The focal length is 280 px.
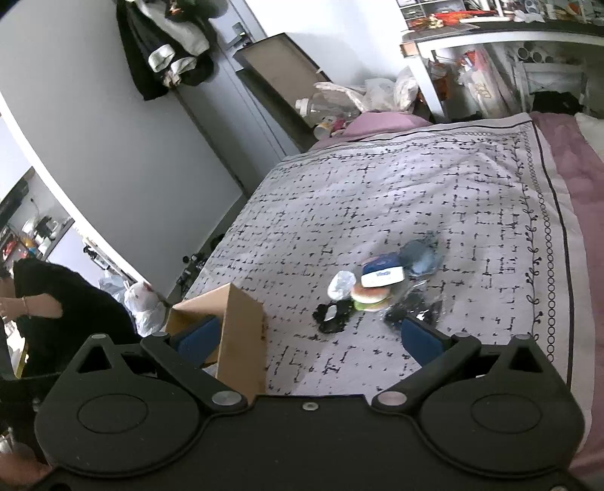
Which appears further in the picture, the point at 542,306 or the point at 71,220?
the point at 71,220

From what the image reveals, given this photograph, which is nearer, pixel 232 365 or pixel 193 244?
pixel 232 365

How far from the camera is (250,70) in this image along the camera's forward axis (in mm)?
818

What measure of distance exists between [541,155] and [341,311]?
1.573 feet

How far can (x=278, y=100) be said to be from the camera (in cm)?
87.4

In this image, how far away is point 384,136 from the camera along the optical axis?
0.68m

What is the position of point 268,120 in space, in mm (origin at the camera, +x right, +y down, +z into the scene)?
(-219, -689, 1385)

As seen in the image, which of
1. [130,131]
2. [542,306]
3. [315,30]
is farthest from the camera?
[130,131]

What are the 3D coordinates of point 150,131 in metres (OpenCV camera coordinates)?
(-0.904, -0.671, 1.316)

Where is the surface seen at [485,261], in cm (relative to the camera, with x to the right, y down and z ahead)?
(23.3, 1.6, 32.2)

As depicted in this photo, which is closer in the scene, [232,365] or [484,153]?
[232,365]

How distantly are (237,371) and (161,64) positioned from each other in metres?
1.36

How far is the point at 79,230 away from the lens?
4.336 ft

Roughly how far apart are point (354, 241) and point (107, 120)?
4.774 ft

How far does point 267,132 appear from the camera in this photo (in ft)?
4.75

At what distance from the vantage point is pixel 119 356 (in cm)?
6.4

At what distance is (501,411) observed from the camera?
1.70 inches

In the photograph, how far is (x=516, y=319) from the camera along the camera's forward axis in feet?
0.82

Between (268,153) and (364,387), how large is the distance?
1.49 metres

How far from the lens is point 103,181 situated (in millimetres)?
1126

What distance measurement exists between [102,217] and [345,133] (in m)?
1.22

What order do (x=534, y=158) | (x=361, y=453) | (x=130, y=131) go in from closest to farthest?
(x=361, y=453) → (x=534, y=158) → (x=130, y=131)

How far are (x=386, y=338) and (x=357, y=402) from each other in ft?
0.95
